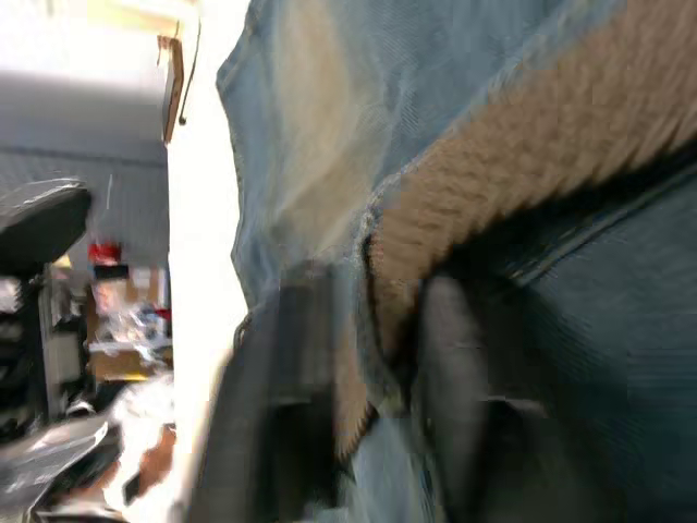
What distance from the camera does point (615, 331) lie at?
0.077m

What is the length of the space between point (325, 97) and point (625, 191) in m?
0.188

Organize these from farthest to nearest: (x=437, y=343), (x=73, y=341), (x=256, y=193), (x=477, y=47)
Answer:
(x=256, y=193) → (x=73, y=341) → (x=477, y=47) → (x=437, y=343)

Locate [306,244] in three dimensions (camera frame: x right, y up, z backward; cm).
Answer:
(-2.6, 0.8, -25.6)

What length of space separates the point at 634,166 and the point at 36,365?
19.9 centimetres

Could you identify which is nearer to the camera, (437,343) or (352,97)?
(437,343)

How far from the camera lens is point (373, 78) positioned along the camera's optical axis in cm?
18.8

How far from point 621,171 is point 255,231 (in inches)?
11.54

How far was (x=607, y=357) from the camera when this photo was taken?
79 millimetres

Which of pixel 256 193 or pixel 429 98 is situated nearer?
pixel 429 98

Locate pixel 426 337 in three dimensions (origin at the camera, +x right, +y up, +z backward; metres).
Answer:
(0.012, -0.013, -0.068)

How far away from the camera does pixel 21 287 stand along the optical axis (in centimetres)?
16.2

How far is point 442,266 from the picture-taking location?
3.09 inches

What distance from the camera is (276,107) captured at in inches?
11.67

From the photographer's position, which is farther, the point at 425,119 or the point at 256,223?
the point at 256,223

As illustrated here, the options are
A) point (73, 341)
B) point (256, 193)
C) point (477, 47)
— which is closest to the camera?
point (477, 47)

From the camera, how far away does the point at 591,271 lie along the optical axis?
0.256ft

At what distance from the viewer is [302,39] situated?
25.8 centimetres

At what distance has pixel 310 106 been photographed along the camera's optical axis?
248mm

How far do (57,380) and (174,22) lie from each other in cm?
67.5

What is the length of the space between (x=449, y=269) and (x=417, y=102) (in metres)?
0.103

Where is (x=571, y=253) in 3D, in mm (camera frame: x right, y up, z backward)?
(42, 1, -80)

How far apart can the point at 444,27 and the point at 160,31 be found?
0.690 meters
